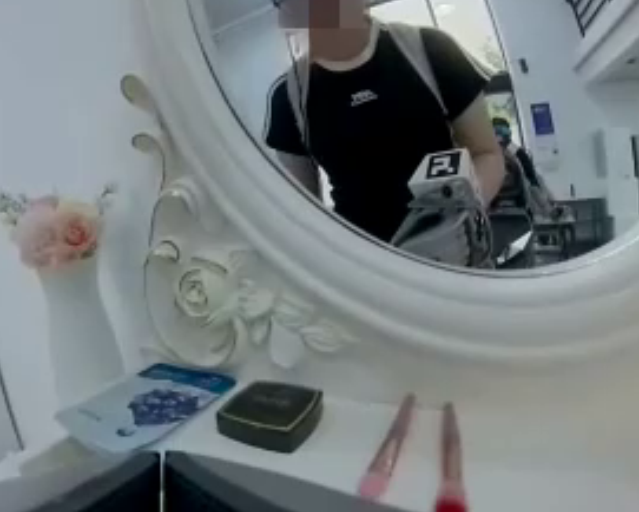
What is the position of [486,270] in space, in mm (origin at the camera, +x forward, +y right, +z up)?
(266, 119, -9)

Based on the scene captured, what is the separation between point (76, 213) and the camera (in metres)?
0.28

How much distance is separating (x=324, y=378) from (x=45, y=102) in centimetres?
52.2

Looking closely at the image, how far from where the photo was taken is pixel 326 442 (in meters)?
0.24

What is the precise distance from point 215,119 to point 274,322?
0.596 ft

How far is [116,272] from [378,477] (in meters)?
0.36

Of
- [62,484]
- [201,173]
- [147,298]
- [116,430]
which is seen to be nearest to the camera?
[62,484]

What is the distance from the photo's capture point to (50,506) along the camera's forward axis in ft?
0.16

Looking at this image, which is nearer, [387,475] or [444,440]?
[387,475]

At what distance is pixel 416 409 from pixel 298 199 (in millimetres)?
184

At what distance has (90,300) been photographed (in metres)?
0.33

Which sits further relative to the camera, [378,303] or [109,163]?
[109,163]

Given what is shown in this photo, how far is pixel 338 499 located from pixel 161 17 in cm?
37.4

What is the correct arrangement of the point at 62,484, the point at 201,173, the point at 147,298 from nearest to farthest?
the point at 62,484 → the point at 201,173 → the point at 147,298

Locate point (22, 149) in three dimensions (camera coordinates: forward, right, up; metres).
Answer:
(0.440, -0.473, 0.196)

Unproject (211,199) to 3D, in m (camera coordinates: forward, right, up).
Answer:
(0.301, -0.092, 0.051)

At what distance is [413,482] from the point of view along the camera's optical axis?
0.20m

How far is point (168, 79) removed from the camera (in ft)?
0.94

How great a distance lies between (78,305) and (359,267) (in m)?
0.29

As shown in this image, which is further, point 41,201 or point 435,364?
point 41,201

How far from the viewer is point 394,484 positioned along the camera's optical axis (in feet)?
0.65

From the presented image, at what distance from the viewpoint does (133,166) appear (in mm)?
351

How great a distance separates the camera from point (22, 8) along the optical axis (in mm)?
378
